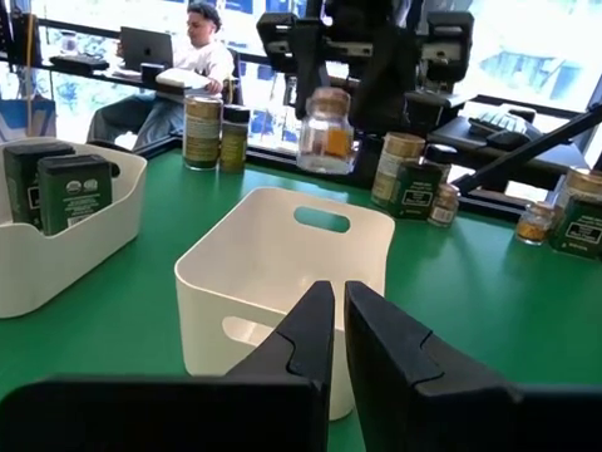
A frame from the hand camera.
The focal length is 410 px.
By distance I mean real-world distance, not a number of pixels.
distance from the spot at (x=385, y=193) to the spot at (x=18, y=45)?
237.8 centimetres
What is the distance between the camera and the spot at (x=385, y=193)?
63.1 centimetres
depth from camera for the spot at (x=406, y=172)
58.6 centimetres
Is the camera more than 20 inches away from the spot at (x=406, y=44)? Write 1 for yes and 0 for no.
0
